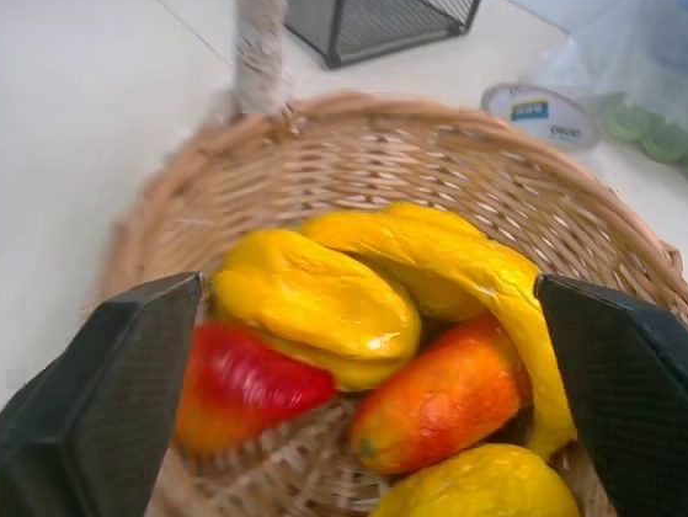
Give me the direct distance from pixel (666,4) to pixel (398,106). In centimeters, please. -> about 31 cm
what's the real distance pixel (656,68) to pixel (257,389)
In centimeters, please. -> about 42 cm
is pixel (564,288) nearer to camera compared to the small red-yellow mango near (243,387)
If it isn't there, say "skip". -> yes
